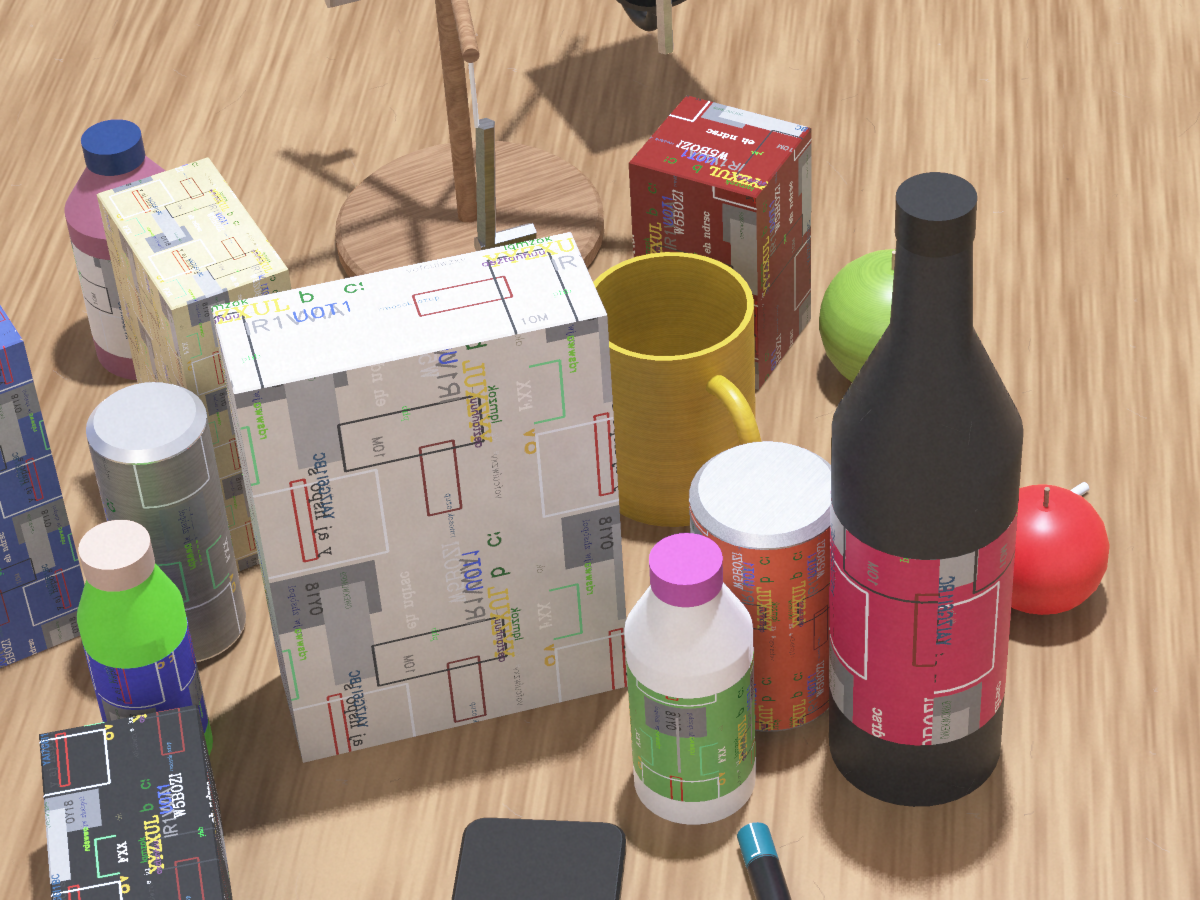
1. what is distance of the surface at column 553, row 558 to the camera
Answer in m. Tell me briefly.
Approximately 1.171 metres.
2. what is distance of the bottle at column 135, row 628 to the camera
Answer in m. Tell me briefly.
Approximately 1.146 metres.
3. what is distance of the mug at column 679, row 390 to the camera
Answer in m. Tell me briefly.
Approximately 1.255 metres.
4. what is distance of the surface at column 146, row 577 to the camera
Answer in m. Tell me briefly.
Approximately 1.140 metres.
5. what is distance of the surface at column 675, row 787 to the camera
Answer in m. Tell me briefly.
Approximately 1.160 metres.
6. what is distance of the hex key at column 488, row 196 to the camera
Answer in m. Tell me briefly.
Approximately 1.286 metres.
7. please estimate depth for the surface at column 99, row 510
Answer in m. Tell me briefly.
1.343 metres.
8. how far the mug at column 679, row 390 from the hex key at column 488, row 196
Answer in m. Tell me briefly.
I get 0.132 metres.
